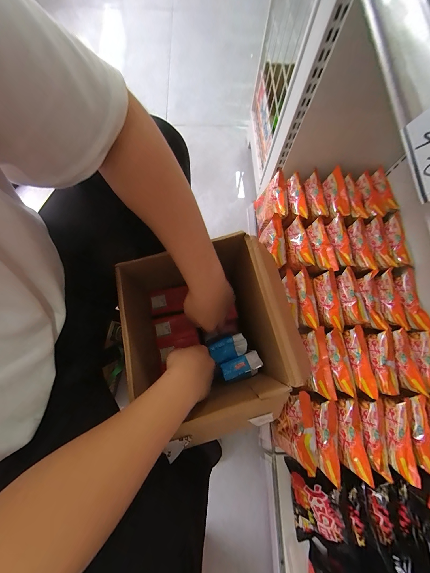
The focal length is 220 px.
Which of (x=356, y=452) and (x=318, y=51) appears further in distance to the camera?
(x=356, y=452)

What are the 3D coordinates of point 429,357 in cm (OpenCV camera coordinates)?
(44.8, 15.0, 46.1)

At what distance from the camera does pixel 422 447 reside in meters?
0.43

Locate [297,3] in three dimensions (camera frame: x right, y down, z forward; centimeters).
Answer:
(15.4, -52.7, 40.9)

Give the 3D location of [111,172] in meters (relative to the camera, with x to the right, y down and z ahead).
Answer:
(-0.144, -0.158, 0.306)

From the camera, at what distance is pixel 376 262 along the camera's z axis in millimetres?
534

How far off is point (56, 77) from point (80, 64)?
3.2 cm

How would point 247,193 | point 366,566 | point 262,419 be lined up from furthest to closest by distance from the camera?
point 247,193, point 366,566, point 262,419

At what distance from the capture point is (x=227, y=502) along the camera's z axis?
596mm

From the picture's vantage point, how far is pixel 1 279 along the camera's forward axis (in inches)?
8.28

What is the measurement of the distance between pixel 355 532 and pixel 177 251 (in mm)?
604

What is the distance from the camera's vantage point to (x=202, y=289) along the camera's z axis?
0.34 metres

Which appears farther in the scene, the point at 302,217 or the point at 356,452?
the point at 302,217

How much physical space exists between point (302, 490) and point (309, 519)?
0.171 feet

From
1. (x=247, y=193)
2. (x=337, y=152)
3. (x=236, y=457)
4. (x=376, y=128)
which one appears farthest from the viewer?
(x=247, y=193)

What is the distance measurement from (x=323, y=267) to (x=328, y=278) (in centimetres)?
3.5

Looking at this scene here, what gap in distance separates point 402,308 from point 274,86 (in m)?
0.64

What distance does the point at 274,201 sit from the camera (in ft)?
1.87

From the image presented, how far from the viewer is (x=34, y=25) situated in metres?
0.17

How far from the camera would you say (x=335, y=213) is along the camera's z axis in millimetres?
554

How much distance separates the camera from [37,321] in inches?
9.96

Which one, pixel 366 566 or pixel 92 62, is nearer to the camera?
pixel 92 62

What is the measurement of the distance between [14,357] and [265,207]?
1.908ft
